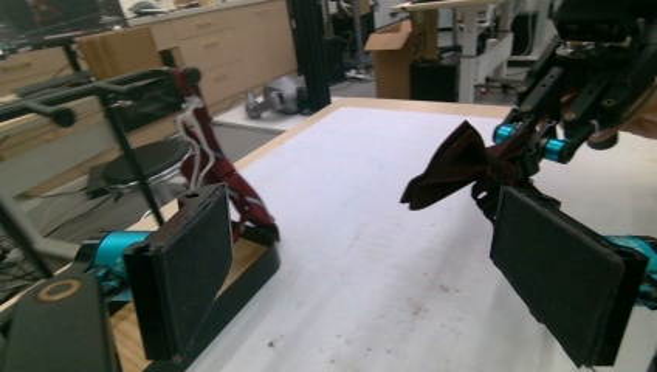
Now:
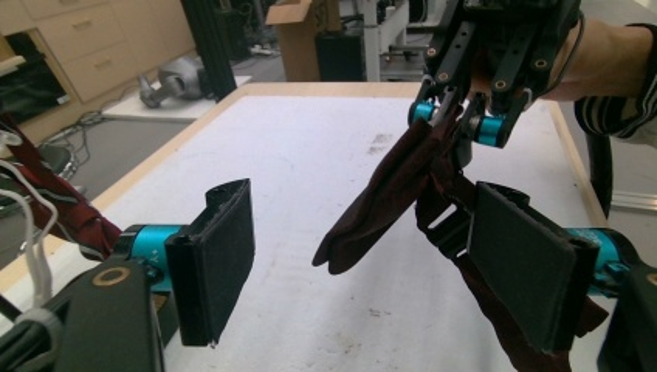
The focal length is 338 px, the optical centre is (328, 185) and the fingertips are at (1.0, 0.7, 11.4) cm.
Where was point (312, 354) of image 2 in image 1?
[384, 309]
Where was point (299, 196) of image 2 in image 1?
[386, 189]
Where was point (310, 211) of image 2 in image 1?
[394, 202]
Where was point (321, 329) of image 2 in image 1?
[394, 292]
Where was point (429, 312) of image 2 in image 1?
[497, 296]
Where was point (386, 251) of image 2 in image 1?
[462, 243]
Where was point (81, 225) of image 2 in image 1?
[223, 175]
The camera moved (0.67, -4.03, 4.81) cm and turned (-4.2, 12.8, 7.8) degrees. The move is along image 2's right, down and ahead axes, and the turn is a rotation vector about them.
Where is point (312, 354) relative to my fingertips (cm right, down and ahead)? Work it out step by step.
Same point in image 1: (384, 309)
Lens distortion: small
Corrected for the turn = (384, 309) rotated by (4.2, -12.8, -7.8) degrees = (322, 276)
Parallax in y = 276 - 354 = -78 px
Pixels from centre = 276 - 185 = 91 px
Depth = (focal length * move down - pixels from centre * move ahead) / parallax = (338 * (-4.03) - 91 * 4.81) / (-78) = (-1362.14 - 437.71) / (-78) = -1799.85 / (-78) = 23.1 cm
Right of the camera = (x - centre x) * depth / focal length = (312 - 328) * 23.1 / 338 = -1.1 cm
Down from the camera = (y - centre y) * depth / focal length = (354 - 185) * 23.1 / 338 = 11.6 cm
Offset = (right, down, depth) - fingertips = (-1.1, 11.6, 23.1) - (1.0, 0.7, 11.4) = (-2.1, 10.9, 11.7) cm
Between the fingers? no
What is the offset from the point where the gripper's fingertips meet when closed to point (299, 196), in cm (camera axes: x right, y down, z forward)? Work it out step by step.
Same point in image 1: (386, 189)
Lens distortion: small
Corrected for the turn = (386, 189) rotated by (4.2, -12.8, -7.8) degrees = (308, 162)
Parallax in y = 162 - 196 = -34 px
Pixels from centre = 162 - 185 = -23 px
Depth = (focal length * move down - pixels from centre * move ahead) / parallax = (338 * (-4.03) - (-23) * 4.81) / (-34) = (-1362.14 - (-110.63)) / (-34) = -1251.51 / (-34) = 36.8 cm
Right of the camera = (x - centre x) * depth / focal length = (299 - 328) * 36.8 / 338 = -3.2 cm
Down from the camera = (y - centre y) * depth / focal length = (196 - 185) * 36.8 / 338 = 1.2 cm
Offset = (right, down, depth) - fingertips = (-3.2, 1.2, 36.8) - (1.0, 0.7, 11.4) = (-4.2, 0.5, 25.4) cm
Between the fingers? no
